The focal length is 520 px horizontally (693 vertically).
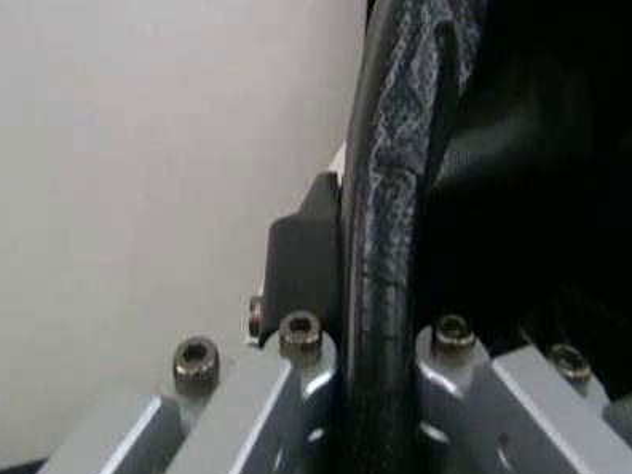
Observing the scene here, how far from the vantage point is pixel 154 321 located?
0.471 metres

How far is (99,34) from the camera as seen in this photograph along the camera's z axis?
1.161 ft

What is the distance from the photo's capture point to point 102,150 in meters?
0.390

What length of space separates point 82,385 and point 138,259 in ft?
0.382

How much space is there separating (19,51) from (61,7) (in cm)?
3.8

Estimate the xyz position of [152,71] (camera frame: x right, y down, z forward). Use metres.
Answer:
(-0.122, -0.093, 0.377)

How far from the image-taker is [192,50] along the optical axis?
378mm

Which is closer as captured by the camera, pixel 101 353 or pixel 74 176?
pixel 74 176

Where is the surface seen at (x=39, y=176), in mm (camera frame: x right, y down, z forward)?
(-211, -34, 382)

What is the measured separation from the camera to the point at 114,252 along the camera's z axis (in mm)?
430

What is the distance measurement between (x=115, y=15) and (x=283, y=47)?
0.125 m

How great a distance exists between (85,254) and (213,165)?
12.0cm

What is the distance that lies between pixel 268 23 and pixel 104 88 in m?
0.128

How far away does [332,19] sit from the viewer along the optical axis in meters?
0.402

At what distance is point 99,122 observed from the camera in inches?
14.94

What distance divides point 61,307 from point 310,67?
0.261 m

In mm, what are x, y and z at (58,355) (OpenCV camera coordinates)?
(-230, 79, 453)

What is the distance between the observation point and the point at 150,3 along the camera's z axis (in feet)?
1.168

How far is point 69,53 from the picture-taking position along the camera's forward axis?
0.353 meters
